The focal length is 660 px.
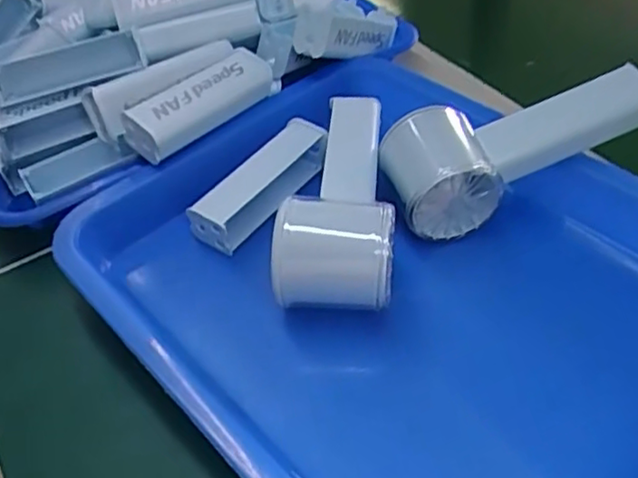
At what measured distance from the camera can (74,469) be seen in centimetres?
32.0

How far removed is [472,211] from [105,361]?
0.717ft

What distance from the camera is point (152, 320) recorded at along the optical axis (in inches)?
14.51

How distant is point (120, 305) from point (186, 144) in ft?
0.35

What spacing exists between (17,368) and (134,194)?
4.59 inches

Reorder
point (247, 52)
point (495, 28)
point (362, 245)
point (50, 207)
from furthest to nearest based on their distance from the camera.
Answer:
1. point (495, 28)
2. point (247, 52)
3. point (50, 207)
4. point (362, 245)

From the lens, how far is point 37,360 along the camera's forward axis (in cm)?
36.2

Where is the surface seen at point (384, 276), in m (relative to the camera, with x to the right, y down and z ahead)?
(0.033, 0.019, 0.326)

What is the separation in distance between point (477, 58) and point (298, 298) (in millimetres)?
962

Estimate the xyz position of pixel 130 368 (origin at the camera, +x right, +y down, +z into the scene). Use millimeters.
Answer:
(-101, 69, 352)

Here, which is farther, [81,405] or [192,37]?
[192,37]

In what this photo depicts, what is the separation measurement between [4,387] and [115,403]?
0.07 metres

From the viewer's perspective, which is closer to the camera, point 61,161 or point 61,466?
point 61,466

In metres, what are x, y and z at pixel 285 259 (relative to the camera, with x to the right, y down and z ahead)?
(-0.017, 0.010, 0.332)

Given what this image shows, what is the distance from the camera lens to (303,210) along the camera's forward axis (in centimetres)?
33.2

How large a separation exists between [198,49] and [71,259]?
17.1cm

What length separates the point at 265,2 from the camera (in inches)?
18.81

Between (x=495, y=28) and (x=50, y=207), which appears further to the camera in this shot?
(x=495, y=28)

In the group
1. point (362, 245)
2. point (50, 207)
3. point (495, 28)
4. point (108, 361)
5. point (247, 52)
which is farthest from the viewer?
point (495, 28)

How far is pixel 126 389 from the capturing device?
344 mm

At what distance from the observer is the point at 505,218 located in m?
0.38

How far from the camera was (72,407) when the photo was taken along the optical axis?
34.1 centimetres

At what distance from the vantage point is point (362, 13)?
52.3 centimetres
